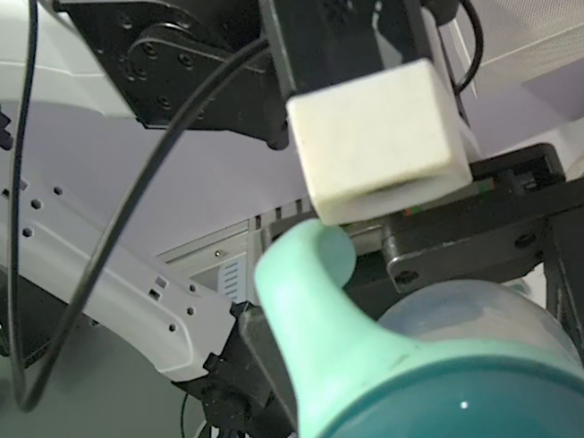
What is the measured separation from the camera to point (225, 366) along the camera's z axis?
51.8 centimetres

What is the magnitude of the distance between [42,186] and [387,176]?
38.5 centimetres

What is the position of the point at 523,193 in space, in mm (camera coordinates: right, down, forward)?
(72, -8, 180)

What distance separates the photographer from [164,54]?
0.26 m

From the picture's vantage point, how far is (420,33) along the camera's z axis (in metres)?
0.12

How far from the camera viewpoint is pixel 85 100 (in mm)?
309

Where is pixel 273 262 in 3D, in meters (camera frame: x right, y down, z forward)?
(-0.003, 0.009, 0.133)

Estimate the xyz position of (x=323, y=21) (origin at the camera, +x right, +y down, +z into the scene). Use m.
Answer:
(0.007, -0.035, 0.122)

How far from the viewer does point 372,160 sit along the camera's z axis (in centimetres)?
11.7

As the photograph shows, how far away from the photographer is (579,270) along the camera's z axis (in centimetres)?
16.5

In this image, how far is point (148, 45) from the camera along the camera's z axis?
263 mm

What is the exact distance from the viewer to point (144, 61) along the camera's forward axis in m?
0.27

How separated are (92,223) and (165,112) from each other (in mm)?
217

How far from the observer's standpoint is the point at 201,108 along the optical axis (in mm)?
267
